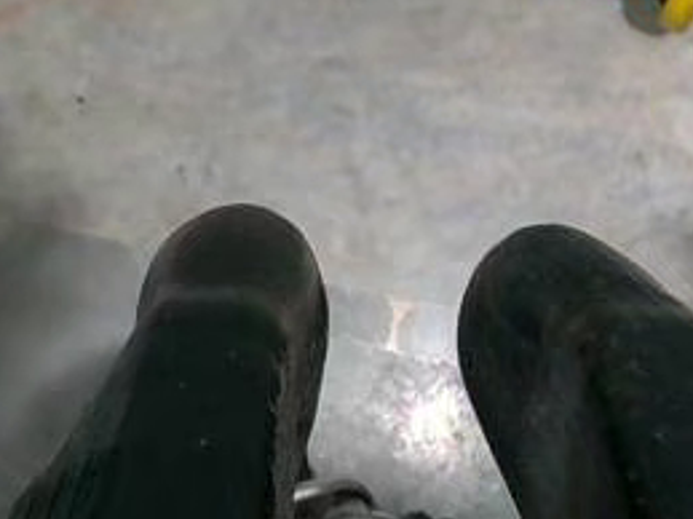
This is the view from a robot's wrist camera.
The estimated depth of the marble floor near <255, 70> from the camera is 0.66 m.
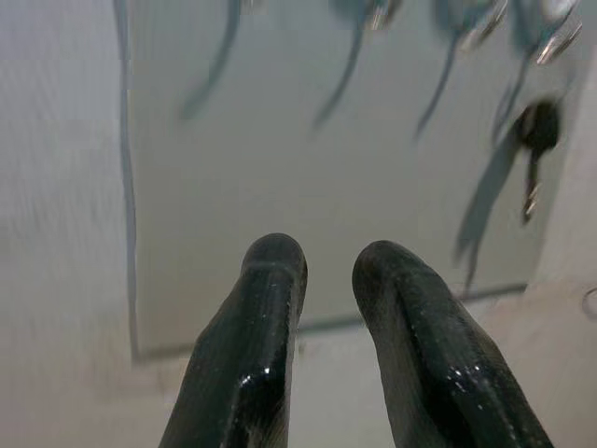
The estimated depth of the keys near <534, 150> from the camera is 0.28 m.
